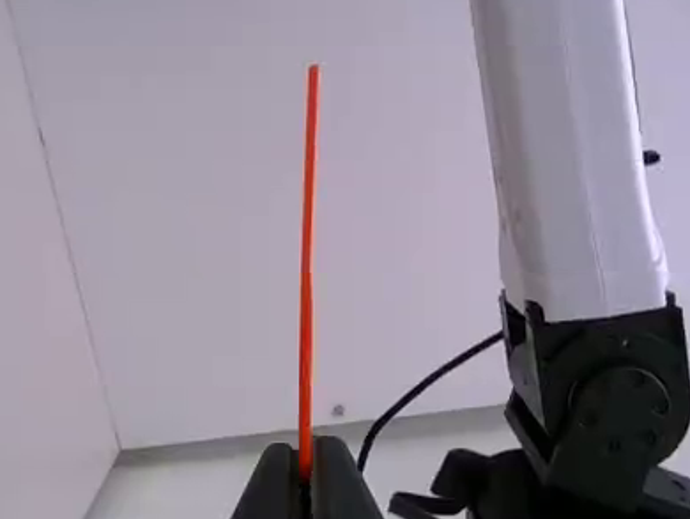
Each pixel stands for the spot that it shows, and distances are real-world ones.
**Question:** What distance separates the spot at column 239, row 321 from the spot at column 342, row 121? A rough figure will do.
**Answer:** 11 inches.

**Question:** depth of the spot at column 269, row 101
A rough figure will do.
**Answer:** 31 inches.

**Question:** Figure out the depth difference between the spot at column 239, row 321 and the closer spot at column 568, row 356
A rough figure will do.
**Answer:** 24 inches.

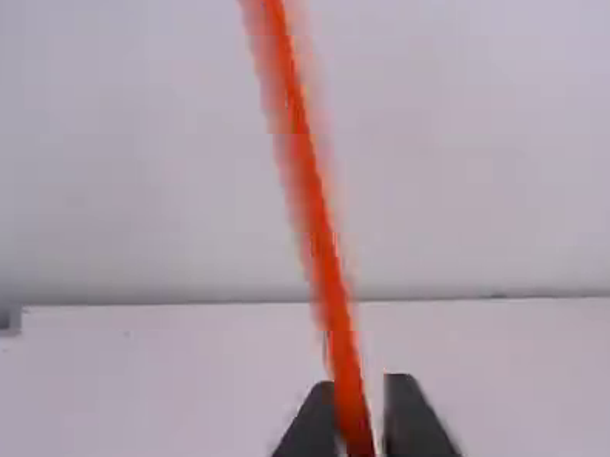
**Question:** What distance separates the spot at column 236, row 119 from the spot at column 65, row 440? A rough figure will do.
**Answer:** 10 inches.

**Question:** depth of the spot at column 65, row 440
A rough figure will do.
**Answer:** 17 inches.

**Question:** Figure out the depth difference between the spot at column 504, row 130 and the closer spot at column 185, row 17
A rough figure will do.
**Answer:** 6 inches.

